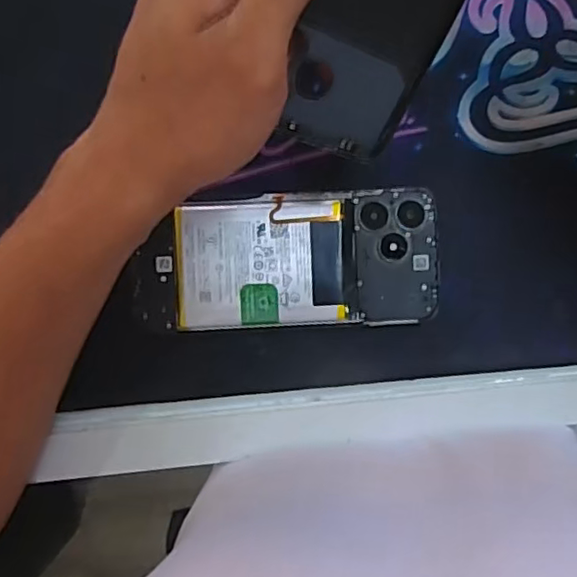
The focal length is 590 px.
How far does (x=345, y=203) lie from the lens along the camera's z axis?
320 mm

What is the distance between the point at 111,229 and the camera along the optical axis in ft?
0.80

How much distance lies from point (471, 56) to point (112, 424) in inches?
11.26

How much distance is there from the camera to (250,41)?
199 millimetres

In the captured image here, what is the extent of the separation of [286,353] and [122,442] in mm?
101

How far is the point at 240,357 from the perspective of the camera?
33.4cm

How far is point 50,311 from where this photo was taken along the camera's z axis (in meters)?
0.26

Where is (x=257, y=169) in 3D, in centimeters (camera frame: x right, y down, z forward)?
(-1.4, -6.6, 32.8)

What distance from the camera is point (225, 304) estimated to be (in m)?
0.33

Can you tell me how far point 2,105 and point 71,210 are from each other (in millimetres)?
158

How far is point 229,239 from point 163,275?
0.132ft

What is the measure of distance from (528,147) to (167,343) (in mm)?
227

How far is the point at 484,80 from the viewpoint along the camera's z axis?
31.9cm

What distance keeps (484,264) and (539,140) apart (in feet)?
0.25

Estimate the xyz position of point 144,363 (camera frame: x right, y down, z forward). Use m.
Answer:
(-0.072, 0.039, 0.331)

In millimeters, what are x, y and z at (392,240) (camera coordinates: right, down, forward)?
(59, -27, 318)

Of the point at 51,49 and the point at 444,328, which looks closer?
the point at 444,328

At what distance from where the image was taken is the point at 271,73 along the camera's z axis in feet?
0.68

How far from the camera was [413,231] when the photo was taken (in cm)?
31.7

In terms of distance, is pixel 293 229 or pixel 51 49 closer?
pixel 293 229
